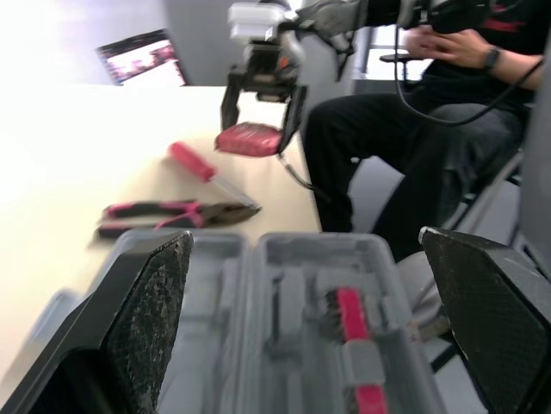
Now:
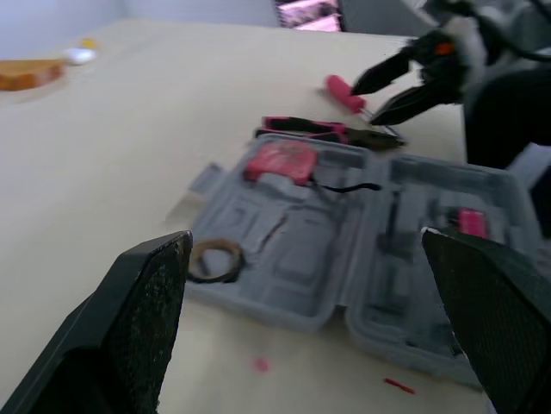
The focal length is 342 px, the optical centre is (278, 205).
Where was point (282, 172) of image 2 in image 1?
hidden
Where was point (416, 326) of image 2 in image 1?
out of view
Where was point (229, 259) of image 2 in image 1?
out of view
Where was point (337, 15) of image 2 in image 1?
[175, 60]
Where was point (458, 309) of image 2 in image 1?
on the gripper
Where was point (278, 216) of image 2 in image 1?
hidden
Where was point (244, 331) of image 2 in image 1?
out of view
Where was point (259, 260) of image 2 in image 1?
out of view
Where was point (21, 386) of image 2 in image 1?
on the gripper
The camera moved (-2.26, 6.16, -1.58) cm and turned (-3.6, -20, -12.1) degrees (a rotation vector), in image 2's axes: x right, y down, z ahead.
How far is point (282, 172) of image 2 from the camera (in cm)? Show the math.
In image 1: hidden, so can't triangulate
Depth by eye ≈ 31.3 cm
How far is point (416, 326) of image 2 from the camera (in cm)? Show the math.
In image 1: out of view, so can't triangulate
Depth by eye ≈ 20.1 cm
